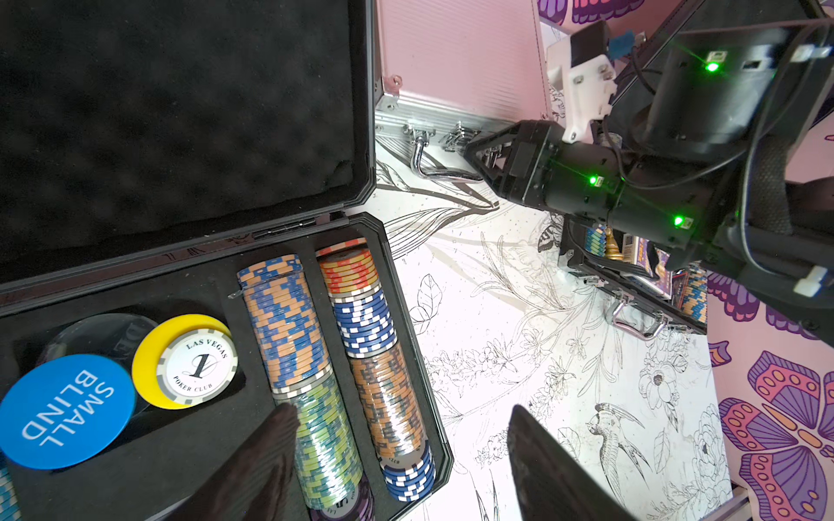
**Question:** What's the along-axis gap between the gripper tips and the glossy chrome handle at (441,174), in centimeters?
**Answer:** 26.7 centimeters

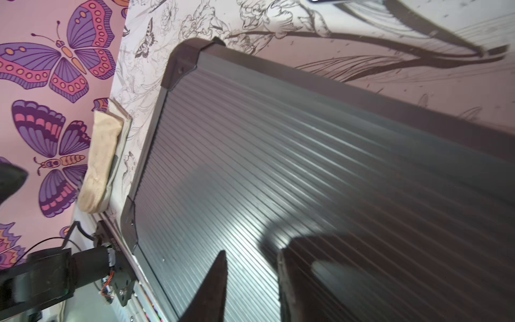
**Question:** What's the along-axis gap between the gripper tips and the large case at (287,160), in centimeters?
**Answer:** 2.6 centimeters

